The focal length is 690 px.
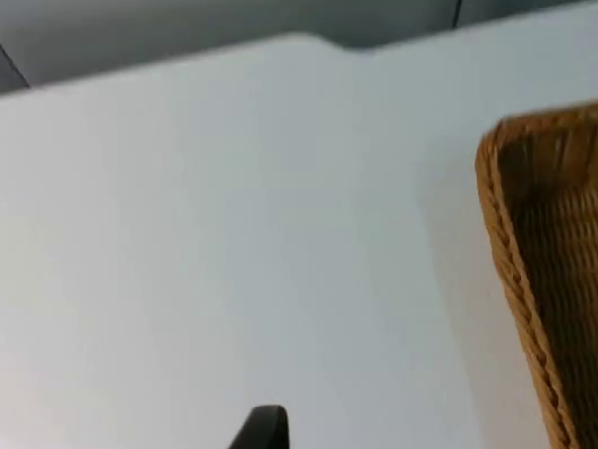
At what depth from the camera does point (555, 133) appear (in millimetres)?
478

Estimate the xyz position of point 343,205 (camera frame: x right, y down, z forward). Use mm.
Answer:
(34, -14, 533)

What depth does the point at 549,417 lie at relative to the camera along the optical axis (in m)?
0.407

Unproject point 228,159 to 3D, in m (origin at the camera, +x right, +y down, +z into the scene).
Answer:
(-0.056, -0.051, 0.554)

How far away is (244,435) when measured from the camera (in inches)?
3.93

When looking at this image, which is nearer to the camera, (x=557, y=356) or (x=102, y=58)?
(x=557, y=356)

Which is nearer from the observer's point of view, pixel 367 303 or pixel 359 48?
pixel 367 303

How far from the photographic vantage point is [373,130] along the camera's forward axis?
1.827ft

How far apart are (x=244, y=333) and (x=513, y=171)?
0.224 meters

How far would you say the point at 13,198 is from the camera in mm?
546

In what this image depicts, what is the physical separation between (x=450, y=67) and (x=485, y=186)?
156 millimetres

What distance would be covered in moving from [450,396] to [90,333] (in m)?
0.259

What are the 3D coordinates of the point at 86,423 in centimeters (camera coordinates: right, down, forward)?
(-14.5, 13.6, 47.7)

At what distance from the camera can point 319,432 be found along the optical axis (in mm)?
468

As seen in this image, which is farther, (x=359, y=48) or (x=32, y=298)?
(x=359, y=48)

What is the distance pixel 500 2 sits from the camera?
25.06 inches

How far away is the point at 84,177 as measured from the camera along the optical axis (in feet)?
1.810

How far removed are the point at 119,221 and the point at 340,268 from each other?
172 millimetres

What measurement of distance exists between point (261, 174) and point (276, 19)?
0.501 feet

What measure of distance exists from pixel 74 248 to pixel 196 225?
3.62 inches

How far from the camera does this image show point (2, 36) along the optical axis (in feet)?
1.908
